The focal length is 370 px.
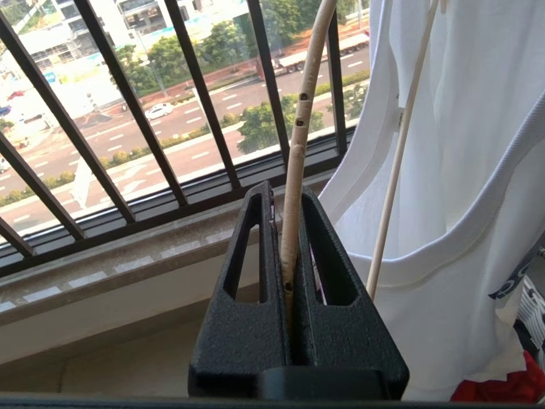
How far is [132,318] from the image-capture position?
1.042 m

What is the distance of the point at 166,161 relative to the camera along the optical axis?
3.014 feet

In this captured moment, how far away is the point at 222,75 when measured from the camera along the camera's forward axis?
83.6 centimetres

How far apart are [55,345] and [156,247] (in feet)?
1.602

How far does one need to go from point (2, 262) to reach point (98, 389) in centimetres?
45.0

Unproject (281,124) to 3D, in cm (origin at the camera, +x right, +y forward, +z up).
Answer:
(2.0, 92.1, 19.8)

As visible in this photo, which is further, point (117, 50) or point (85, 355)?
point (85, 355)

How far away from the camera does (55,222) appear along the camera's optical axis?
98.6 centimetres

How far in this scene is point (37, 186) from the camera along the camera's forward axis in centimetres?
89.6

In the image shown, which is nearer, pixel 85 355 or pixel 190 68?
pixel 190 68

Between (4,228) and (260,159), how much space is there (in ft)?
2.338

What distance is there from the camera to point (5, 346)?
3.368 ft

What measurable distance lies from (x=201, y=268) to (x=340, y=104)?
0.545m

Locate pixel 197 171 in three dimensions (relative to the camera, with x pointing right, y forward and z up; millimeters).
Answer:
(-203, 969, 88)

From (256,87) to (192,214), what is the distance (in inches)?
14.58

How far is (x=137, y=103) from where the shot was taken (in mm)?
825

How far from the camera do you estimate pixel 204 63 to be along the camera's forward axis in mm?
814

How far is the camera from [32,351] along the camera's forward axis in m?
1.060

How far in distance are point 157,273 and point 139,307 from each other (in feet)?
0.560

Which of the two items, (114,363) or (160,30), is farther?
(114,363)

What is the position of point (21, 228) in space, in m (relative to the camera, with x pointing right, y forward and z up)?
(-0.703, 0.973, -0.066)
